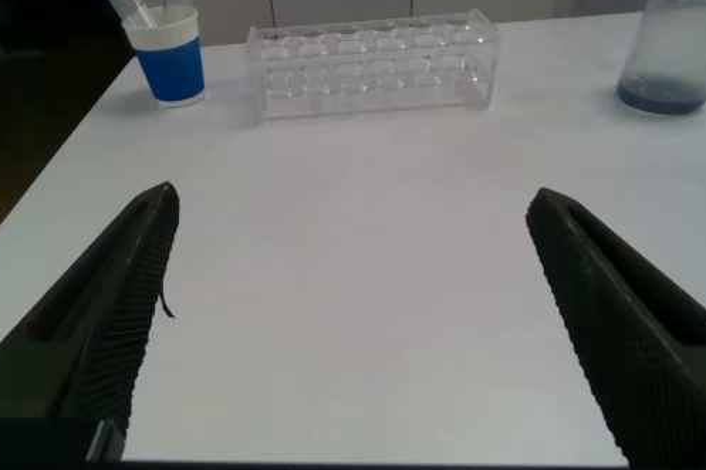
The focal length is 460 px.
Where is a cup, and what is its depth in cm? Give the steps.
Pixel: (165, 43)
Edges: (159, 7), (169, 107)
Apparent span = √((169 - 159)² + (107 - 7)²) = 100 px
Real span ≈ 10.9 cm
Distance from the camera = focal length · real span / apparent span = 460 · 10.9 / 100 = 50.1 cm
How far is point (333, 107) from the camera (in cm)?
46.8
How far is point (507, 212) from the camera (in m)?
0.339
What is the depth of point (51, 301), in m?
0.082
